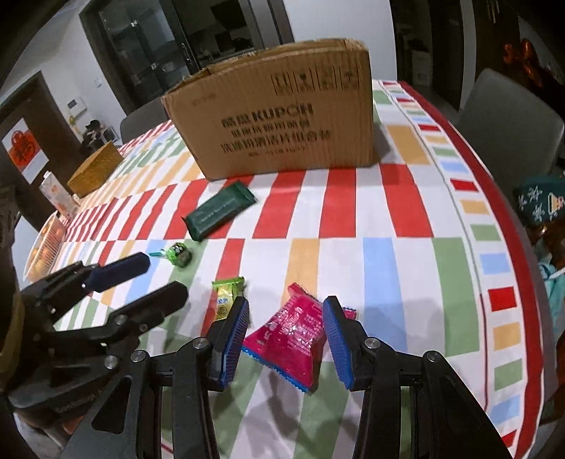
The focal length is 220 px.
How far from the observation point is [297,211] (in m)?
0.229

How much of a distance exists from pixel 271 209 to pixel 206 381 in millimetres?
198

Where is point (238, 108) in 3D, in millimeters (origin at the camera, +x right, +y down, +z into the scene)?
(-50, -142, 195)

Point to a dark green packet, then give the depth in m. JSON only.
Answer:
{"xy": [219, 210], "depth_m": 0.247}

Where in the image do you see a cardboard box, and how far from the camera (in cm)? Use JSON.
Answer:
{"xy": [282, 116], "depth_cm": 19.9}

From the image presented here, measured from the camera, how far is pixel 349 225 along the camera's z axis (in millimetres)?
205

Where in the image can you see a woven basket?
(96, 169)

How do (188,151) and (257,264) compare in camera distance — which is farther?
(188,151)

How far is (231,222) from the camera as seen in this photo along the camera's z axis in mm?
243

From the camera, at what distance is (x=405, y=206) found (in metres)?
0.201

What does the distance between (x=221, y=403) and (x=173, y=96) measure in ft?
1.004

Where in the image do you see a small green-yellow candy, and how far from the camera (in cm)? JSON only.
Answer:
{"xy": [226, 297], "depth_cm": 17.6}

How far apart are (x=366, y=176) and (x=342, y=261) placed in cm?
11.7

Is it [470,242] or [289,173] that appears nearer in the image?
[470,242]

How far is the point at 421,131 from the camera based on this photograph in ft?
0.888

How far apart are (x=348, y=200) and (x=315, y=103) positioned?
10.7cm

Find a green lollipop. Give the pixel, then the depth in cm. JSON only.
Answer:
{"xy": [178, 254], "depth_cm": 21.0}

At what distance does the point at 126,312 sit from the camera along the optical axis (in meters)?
0.087

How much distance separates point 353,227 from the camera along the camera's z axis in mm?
202

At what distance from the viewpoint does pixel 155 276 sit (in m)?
0.226

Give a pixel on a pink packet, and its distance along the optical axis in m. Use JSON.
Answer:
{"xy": [292, 335], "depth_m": 0.136}

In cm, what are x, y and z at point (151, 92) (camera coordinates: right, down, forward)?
(-114.4, -128.7, 125.8)

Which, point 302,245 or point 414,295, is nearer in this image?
point 414,295
